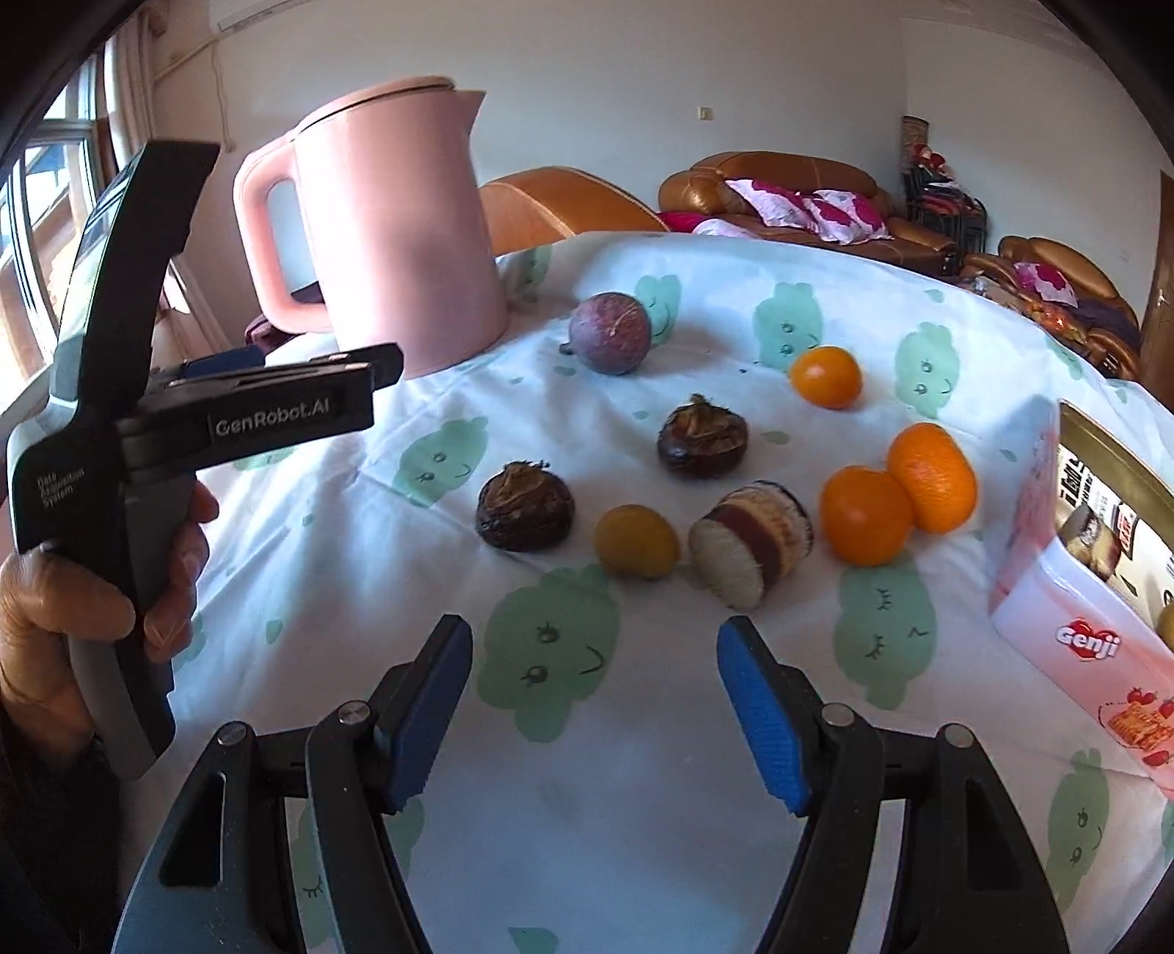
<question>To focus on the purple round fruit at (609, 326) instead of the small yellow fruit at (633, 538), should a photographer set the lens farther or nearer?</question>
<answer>farther</answer>
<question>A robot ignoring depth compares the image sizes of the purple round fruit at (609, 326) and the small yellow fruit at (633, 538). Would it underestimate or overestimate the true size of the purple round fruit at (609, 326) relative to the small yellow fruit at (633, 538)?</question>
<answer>underestimate</answer>
